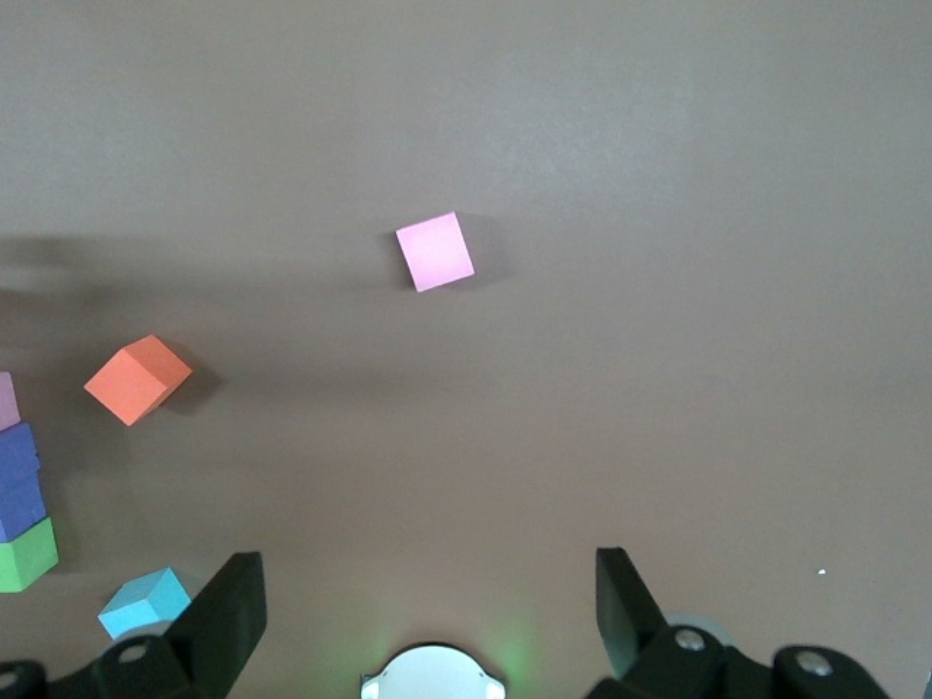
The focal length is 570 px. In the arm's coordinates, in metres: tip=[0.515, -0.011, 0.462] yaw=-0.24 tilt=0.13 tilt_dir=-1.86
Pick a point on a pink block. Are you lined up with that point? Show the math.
Pink block: pixel (434, 251)
Going straight down, the gripper lands at: (457, 300)
Offset right in the picture ≈ -0.021 m
Offset up in the picture ≈ 0.059 m
Picture right, in the arm's axes = (cos(yaw), sin(yaw)) = (cos(-0.24), sin(-0.24)) = (0.971, -0.238)
Picture up, in the arm's axes = (-sin(yaw), cos(yaw)) = (0.238, 0.971)
Move = offset right * picture right + offset up * picture up = -0.021 * (0.971, -0.238) + 0.059 * (0.238, 0.971) = (-0.006, 0.062) m
Target = tip + move = (0.515, -0.011) + (-0.006, 0.062) = (0.509, 0.051) m
Distance to move = sqrt((-0.006)^2 + 0.062^2) = 0.062 m
Lined up (within 0.02 m)? 0.062 >= 0.02, so no
